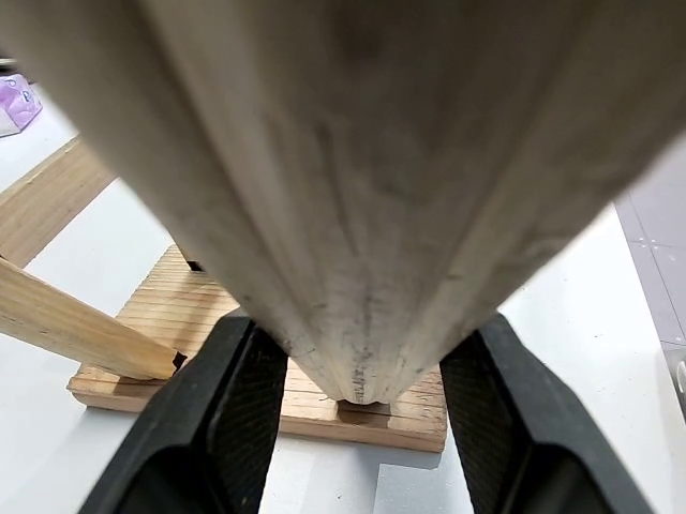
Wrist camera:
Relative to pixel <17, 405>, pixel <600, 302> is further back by 4.4 centimeters.
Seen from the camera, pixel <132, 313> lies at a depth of 22.7 centimeters.
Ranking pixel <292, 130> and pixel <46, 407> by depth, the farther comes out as pixel <46, 407>.
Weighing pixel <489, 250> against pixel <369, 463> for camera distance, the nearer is pixel <489, 250>.
